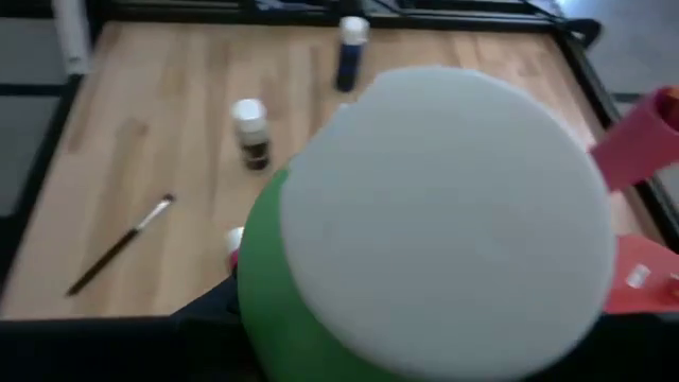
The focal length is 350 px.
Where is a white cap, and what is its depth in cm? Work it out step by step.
Pixel: (248, 110)
Edges: (248, 98), (250, 143)
Apparent size = √((250 − 248)² + (143 − 98)²) = 45 px
True size ≈ 4.4 cm
Depth = focal length × true size / apparent size = 350 × 4.4 / 45 = 34.2 cm
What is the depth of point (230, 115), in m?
0.452
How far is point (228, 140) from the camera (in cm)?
43.3
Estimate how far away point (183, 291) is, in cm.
34.1
